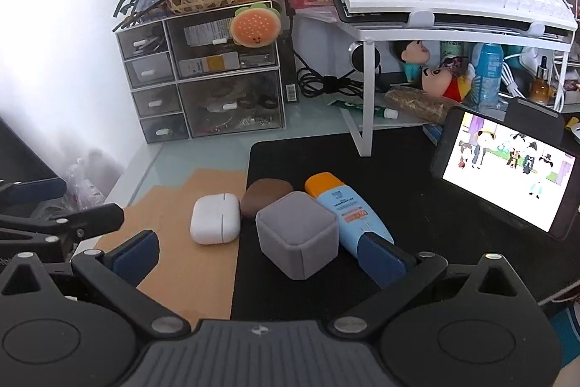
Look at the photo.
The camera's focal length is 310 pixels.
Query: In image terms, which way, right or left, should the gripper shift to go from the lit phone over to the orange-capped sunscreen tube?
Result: left
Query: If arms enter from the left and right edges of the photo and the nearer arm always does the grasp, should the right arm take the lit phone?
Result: yes
